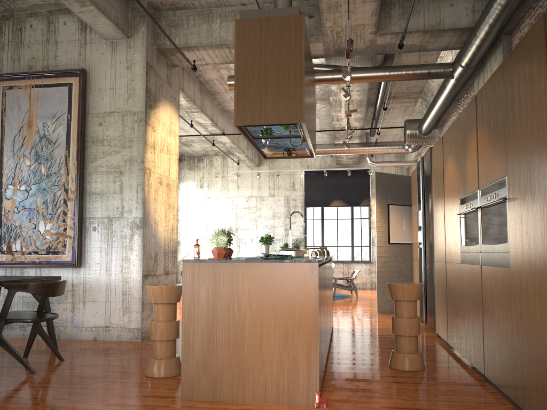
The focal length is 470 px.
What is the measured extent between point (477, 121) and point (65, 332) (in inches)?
254

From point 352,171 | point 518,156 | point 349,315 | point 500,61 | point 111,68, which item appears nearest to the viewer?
point 518,156

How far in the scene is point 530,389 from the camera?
11.9 feet

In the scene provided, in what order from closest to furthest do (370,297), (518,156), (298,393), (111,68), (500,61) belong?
(518,156) → (298,393) → (500,61) → (111,68) → (370,297)

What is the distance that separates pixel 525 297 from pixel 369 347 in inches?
126

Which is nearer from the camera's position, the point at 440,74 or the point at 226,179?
the point at 440,74

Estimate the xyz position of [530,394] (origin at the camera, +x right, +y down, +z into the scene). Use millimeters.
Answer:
(1966, 1334, 3627)

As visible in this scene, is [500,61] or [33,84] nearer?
[500,61]

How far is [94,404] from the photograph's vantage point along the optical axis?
4137 mm

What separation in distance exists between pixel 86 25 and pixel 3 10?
1452 millimetres

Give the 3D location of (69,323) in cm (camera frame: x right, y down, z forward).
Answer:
(-314, 158, 728)

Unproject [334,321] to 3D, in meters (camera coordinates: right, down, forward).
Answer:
(1.18, 1.96, 9.19)

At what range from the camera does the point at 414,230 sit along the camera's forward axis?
960cm

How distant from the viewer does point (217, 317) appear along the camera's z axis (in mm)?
4261

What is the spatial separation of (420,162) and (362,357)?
160 inches

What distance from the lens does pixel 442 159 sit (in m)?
6.79

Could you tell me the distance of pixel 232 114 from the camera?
13500 mm

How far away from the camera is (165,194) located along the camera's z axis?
8132 mm

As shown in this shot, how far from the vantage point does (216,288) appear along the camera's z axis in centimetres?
428

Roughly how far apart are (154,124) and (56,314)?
3.39m

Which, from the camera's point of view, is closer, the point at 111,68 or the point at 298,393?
the point at 298,393

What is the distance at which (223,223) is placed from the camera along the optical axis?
1854 centimetres

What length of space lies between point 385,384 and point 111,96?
5777mm
